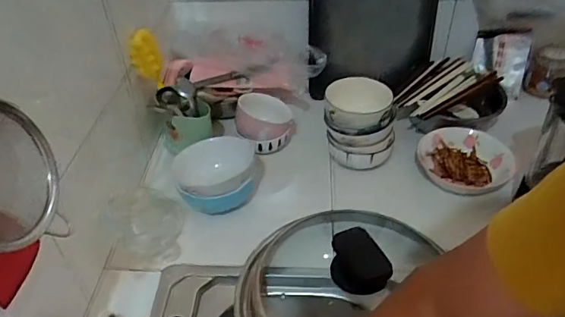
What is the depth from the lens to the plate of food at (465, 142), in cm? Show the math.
Edge pixels: (416, 158), (515, 158)
Real size across the view ~ 18.4 cm
Size in the image = 515 - 416 = 99 px
Focal length ~ 470 px
Distance = focal length * real size / size in the image = 470 * 18.4 / 99 = 87.4 cm
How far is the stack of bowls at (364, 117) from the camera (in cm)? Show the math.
Edge pixels: (359, 76), (359, 170)
Real size across the view ~ 17.5 cm
Size in the image = 170 - 76 = 94 px
Distance = focal length * real size / size in the image = 470 * 17.5 / 94 = 87.5 cm
